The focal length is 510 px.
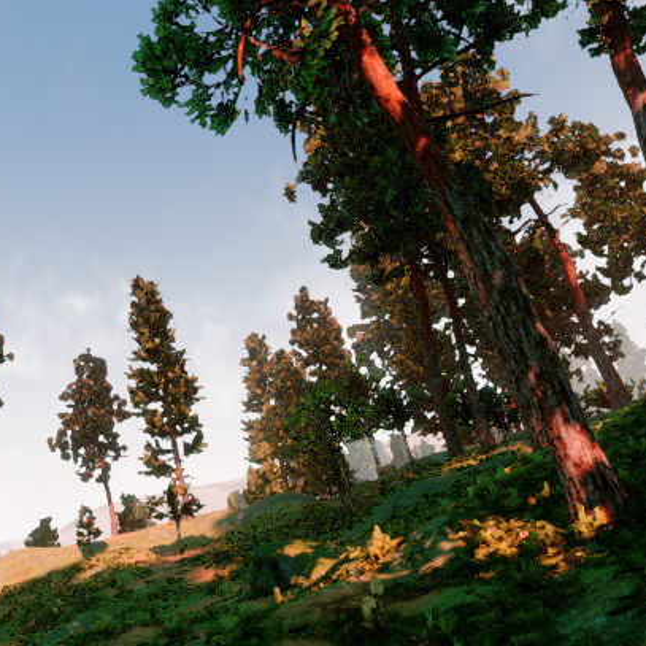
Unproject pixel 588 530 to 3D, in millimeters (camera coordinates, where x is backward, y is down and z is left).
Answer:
(-7099, 2869, -3555)

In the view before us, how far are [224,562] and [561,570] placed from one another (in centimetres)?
2212

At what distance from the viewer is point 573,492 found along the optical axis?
7.63m

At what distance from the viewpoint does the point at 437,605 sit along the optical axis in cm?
694

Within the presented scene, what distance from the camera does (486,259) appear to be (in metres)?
8.81

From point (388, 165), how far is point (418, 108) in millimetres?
2651

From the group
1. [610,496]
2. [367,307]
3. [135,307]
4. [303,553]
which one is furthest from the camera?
[367,307]

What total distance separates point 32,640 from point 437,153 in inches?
885

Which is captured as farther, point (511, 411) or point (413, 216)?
point (511, 411)

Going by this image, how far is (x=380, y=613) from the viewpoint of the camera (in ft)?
24.1

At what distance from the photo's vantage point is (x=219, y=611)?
11825 mm

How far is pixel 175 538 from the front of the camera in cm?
3811

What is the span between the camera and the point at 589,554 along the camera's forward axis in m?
6.36

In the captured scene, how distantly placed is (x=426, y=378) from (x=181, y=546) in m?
38.8

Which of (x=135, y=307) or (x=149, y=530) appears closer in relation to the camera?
(x=149, y=530)

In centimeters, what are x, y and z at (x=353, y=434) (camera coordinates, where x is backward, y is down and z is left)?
(-3095, 695, -171)

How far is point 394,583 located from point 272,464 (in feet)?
165

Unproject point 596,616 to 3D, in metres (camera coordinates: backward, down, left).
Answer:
(-4.90, 2.83, -2.58)

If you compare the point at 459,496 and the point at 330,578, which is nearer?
the point at 330,578

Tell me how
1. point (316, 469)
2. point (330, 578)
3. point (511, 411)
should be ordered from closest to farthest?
point (330, 578), point (511, 411), point (316, 469)

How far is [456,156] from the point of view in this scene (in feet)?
118

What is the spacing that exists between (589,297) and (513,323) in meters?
60.5

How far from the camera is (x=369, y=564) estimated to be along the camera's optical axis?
1043 centimetres
